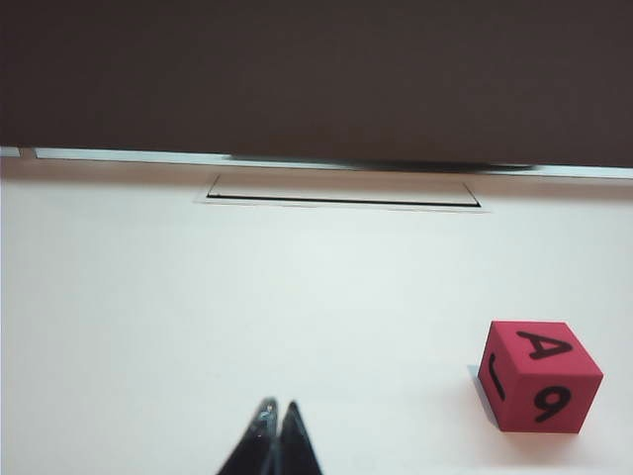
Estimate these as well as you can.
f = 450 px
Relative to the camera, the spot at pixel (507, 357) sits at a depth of 284 mm.
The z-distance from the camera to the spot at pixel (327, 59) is 639 mm.
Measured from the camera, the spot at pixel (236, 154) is 717 mm away.
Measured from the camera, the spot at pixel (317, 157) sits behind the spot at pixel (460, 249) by 209 mm.
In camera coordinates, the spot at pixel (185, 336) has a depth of 361 mm.
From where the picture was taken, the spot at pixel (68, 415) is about 289 mm away.
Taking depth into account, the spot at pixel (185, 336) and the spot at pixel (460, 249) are 310 mm apart.
